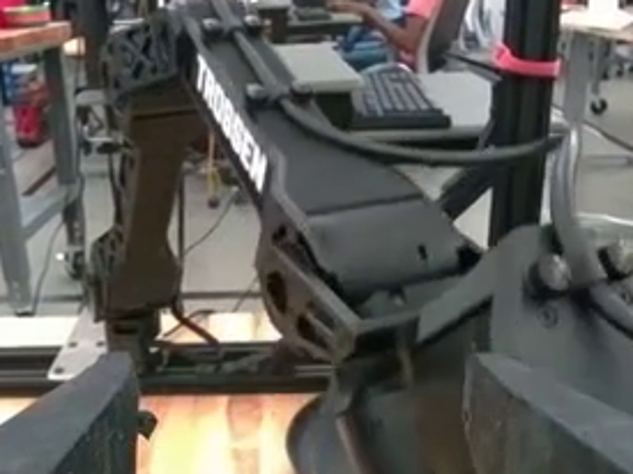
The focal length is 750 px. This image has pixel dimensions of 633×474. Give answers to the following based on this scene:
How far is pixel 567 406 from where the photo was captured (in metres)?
0.089

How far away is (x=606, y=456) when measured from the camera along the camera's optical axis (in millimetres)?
76

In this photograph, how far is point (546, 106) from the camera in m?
0.652

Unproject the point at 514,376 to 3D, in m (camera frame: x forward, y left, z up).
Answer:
(0.100, -0.026, -0.018)

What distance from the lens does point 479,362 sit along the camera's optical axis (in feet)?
0.359

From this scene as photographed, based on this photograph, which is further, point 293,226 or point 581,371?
point 293,226

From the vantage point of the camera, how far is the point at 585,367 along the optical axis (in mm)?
213

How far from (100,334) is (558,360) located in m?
0.672

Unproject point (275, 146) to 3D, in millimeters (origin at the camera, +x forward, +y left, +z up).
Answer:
(341, 20, 41)

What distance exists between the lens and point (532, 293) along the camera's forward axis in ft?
0.734

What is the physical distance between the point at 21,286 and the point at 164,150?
6.754 feet

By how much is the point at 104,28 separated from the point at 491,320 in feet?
3.566

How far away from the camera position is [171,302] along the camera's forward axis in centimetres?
70.7

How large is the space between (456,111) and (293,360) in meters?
0.647

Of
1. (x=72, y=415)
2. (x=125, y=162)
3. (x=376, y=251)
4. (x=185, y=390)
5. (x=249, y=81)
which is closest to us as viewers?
(x=72, y=415)

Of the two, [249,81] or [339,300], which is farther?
[249,81]

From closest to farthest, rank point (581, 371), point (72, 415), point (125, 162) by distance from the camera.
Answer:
point (72, 415) < point (581, 371) < point (125, 162)

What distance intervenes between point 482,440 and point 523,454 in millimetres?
13

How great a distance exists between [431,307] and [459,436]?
43 millimetres

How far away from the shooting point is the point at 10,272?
2344 millimetres

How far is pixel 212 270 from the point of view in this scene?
114.07 inches

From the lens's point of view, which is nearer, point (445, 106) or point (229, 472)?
point (229, 472)

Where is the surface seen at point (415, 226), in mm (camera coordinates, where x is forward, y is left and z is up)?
(308, -39, 4)
